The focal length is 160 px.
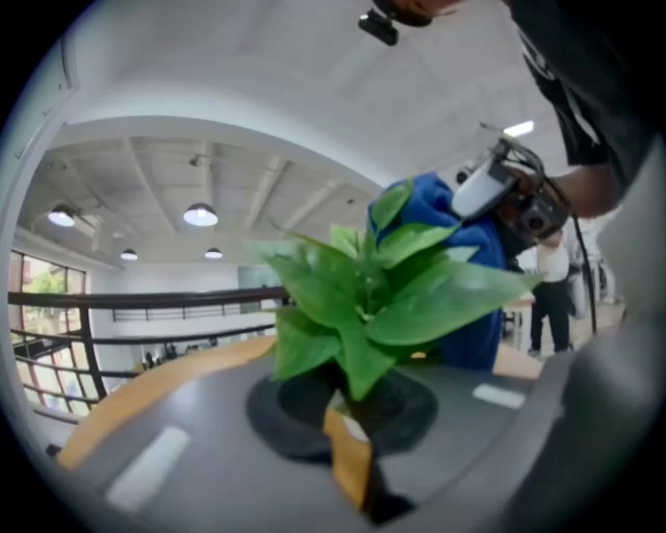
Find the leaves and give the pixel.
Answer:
(364,292)

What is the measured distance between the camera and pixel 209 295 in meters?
0.697

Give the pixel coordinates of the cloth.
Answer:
(477, 341)

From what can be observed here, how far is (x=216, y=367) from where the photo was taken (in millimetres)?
362

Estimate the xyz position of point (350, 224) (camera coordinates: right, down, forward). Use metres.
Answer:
(0.661, -1.737, 6.264)

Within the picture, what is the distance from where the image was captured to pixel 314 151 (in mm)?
1233

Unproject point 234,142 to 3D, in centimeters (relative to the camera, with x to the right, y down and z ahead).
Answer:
(-80.0, -100.6, 93.6)

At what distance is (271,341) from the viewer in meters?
0.617

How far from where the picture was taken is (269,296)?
903mm

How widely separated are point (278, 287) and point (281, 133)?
1.252 meters

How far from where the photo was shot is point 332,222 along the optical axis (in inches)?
234.04

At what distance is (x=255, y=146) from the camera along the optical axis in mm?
1035

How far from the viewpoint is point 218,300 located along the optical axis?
72.0 centimetres
